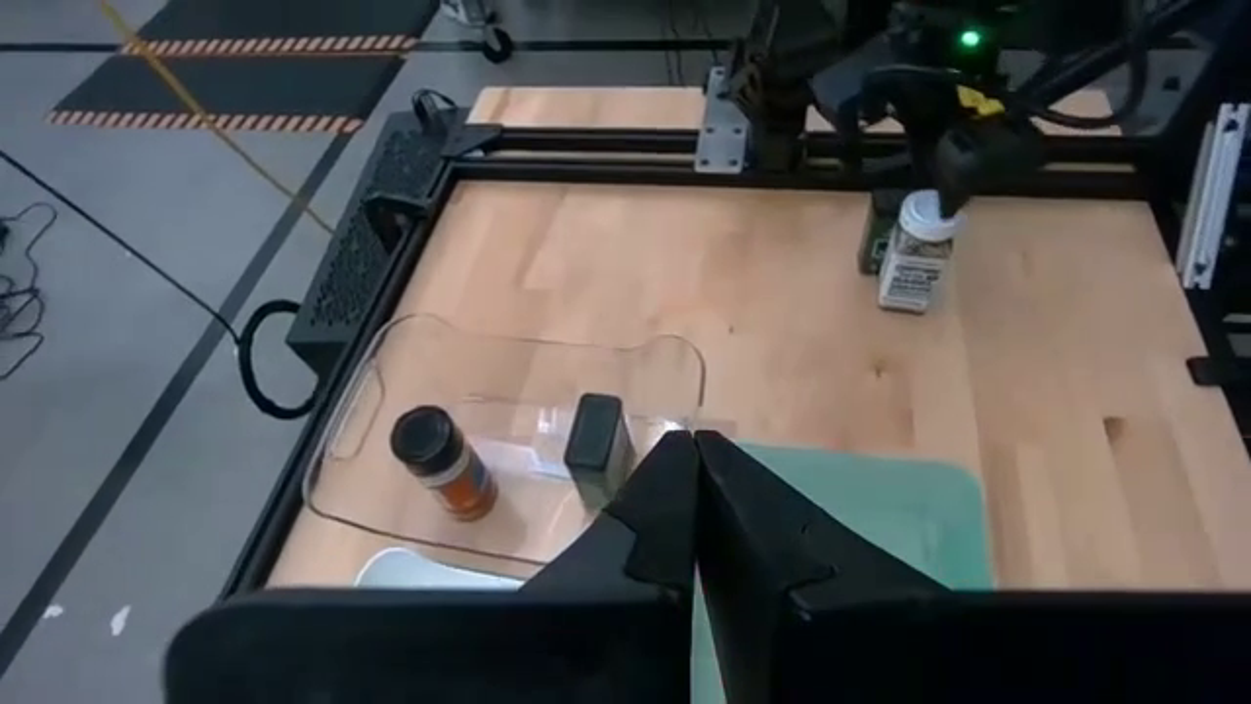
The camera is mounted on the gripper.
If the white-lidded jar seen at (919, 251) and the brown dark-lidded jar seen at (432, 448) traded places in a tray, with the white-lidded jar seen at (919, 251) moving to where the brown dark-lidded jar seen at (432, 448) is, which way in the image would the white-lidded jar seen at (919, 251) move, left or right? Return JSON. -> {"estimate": "left"}
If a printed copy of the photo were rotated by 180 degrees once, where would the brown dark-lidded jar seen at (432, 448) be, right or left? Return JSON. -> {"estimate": "right"}
